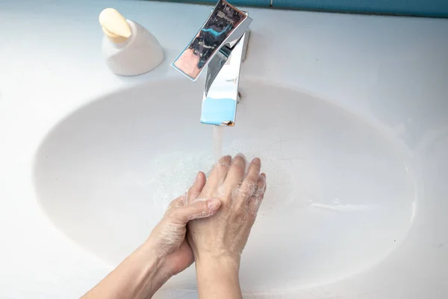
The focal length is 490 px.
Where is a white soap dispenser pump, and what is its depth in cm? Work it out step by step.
Pixel: (128, 45)
Opposite edges: (99, 14), (151, 69)
Size in pixels = sqrt((151 - 99)**2 + (69 - 14)**2) = 76 px
Physical size ~ 11.4 cm
Depth = focal length * physical size / size in pixels = 490 * 11.4 / 76 = 73.5 cm
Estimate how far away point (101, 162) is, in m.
0.835
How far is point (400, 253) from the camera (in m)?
0.677
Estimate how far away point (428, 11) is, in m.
0.801
